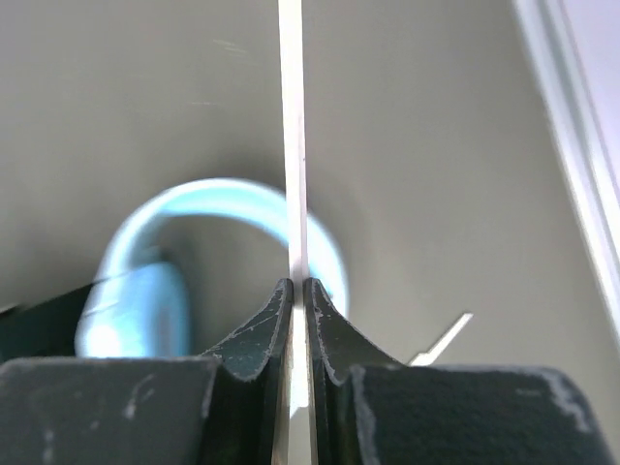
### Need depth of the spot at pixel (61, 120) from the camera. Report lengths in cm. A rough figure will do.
33

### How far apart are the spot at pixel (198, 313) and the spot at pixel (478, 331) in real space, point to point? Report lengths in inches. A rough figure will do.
10

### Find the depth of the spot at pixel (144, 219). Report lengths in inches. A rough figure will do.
11

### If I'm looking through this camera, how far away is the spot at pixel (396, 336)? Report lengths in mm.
325

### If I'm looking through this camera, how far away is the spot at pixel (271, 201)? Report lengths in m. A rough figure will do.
0.27

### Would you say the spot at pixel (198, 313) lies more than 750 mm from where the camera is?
No

